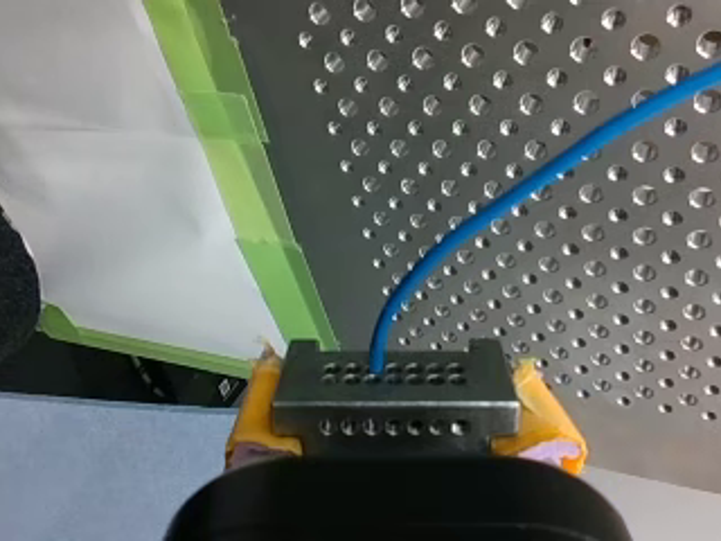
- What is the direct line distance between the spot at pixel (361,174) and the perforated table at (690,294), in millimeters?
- The distance is about 153 millimeters.
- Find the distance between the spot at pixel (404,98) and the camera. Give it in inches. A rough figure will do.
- Its depth is about 11 inches.
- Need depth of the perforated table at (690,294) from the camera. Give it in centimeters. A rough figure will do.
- It's about 28 centimeters away.
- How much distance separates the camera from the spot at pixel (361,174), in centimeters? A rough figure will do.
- Looks like 32 centimeters.
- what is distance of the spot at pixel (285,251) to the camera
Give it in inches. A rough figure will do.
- 15 inches.
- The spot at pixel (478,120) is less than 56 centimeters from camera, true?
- yes
